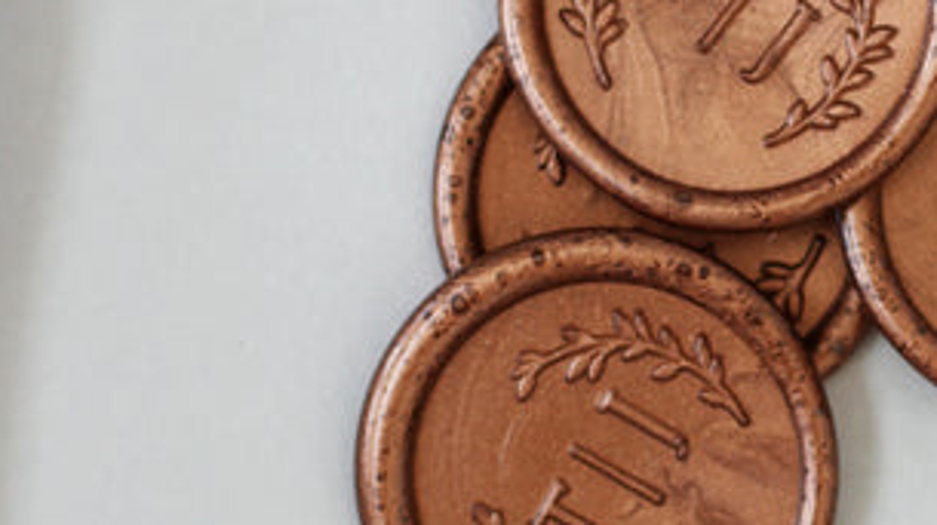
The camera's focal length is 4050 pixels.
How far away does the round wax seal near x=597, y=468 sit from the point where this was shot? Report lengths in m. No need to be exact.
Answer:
Close to 0.24 meters.
